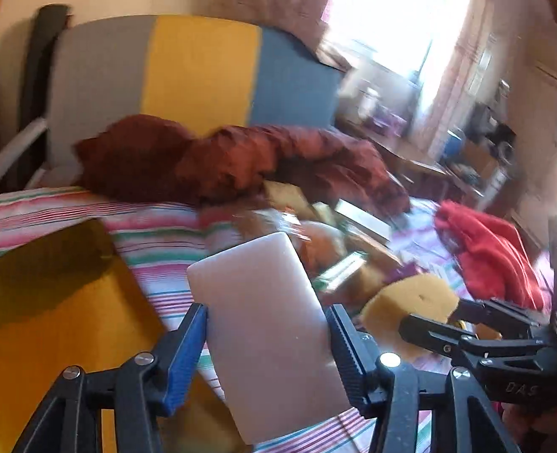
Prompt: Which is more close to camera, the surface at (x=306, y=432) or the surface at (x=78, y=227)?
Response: surface at (x=306, y=432)

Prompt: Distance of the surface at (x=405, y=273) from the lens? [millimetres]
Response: 303

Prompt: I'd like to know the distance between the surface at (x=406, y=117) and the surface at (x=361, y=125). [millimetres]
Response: 574

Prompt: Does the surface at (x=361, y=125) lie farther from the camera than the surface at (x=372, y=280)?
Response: yep

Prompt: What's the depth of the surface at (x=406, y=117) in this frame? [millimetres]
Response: 1510

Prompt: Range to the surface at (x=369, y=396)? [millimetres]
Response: 61

